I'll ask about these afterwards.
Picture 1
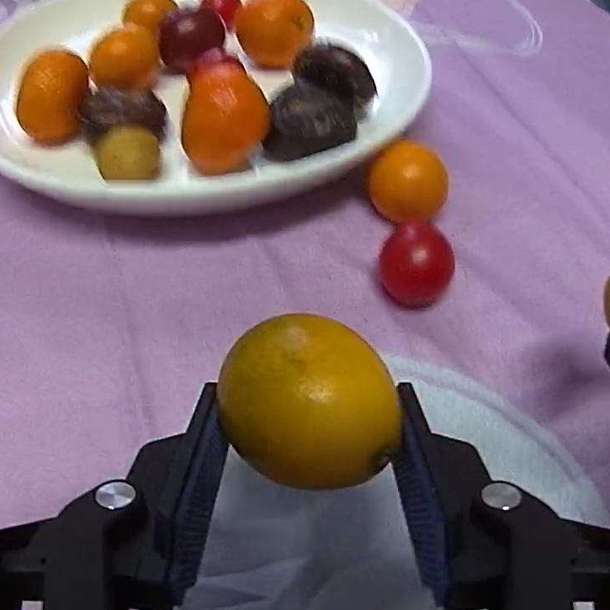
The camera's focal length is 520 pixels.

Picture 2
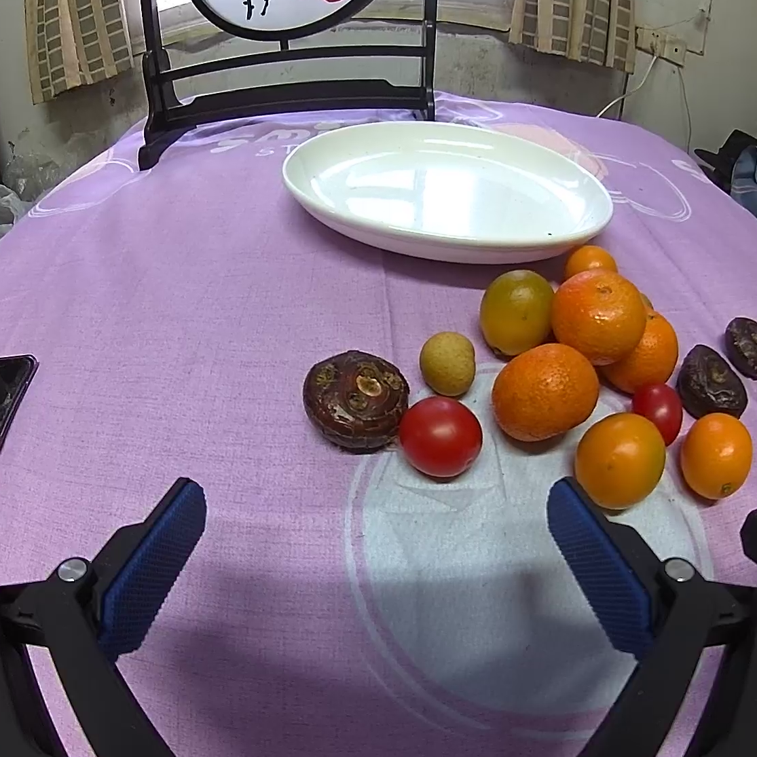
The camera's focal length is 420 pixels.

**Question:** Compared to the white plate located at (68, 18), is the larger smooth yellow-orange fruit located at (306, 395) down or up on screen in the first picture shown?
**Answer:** down

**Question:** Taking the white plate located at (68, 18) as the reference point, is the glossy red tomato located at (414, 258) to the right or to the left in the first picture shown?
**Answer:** right

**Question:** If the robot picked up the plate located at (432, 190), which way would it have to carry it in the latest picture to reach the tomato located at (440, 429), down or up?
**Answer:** down

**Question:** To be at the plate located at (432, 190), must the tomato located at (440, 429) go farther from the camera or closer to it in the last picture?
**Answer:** farther

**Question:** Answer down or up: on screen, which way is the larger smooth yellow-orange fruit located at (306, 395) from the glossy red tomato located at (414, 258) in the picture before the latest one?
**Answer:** down

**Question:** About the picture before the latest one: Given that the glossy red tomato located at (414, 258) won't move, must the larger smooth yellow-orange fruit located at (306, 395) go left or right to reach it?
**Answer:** right

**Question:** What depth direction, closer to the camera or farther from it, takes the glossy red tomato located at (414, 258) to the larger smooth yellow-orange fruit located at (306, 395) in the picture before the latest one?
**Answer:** closer

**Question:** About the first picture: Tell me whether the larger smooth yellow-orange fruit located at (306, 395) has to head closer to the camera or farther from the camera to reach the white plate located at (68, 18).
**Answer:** farther

